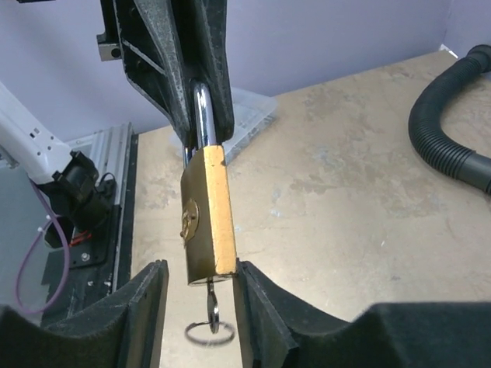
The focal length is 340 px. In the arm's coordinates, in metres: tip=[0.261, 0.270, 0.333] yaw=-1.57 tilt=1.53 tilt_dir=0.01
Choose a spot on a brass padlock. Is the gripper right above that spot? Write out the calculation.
Brass padlock: pixel (207, 233)
Where the gripper would land: (199, 273)
Gap right in the image ≈ 0.009 m
Gap up in the image ≈ 0.002 m
Image right, in the arm's axes = (cos(yaw), sin(yaw)) = (cos(-1.57), sin(-1.57)) = (0.001, -1.000)
Image up, in the arm's axes = (-sin(yaw), cos(yaw)) = (1.000, 0.001)
Move = gap right × image right + gap up × image up = 0.009 × (0.001, -1.000) + 0.002 × (1.000, 0.001) = (0.002, -0.009) m
New position = tip + move = (0.261, 0.270) + (0.002, -0.009) = (0.263, 0.261) m
Length of the move = √(0.002² + (-0.009)²) = 0.009 m
Lined up (within 0.02 m)? 0.009 < 0.02, so yes
